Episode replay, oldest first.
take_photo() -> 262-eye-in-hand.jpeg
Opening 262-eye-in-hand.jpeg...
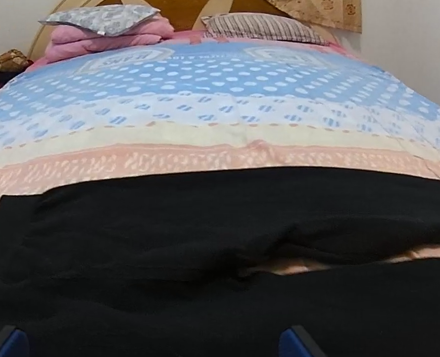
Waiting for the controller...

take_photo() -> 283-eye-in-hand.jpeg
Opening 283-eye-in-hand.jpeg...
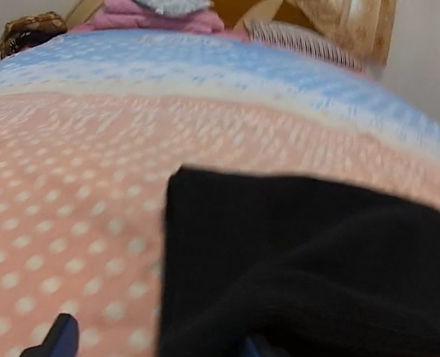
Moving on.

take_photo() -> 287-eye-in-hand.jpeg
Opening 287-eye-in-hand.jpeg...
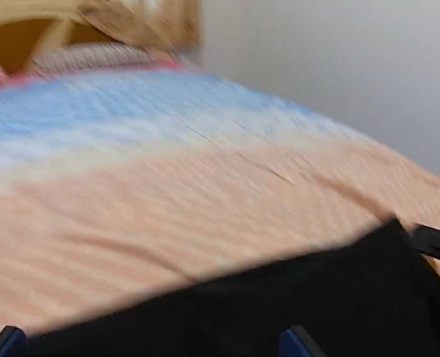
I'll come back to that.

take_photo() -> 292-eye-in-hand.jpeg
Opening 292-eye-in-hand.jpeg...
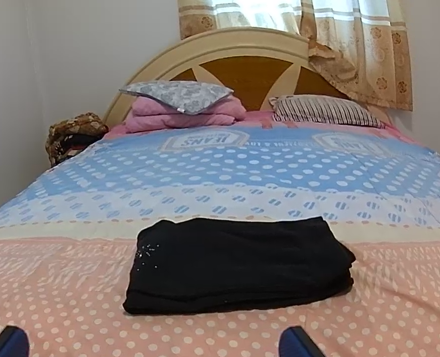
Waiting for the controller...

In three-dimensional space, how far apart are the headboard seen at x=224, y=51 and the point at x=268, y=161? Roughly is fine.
43 in
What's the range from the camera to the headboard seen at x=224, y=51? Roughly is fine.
67 in
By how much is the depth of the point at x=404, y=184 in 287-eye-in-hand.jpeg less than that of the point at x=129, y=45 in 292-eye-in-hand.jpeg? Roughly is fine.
49 in
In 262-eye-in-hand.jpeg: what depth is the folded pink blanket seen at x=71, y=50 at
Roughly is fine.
44 in
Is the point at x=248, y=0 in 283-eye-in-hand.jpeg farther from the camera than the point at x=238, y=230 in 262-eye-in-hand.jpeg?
yes
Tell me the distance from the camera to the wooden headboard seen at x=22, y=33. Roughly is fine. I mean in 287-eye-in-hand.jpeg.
49 in
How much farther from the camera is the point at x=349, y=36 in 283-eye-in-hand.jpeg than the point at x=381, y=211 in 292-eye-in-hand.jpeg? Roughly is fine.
42 in
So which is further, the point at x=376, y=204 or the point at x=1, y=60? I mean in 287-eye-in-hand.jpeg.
the point at x=1, y=60
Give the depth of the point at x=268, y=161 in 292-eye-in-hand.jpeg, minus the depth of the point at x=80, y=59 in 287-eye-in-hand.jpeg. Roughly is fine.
-17 in
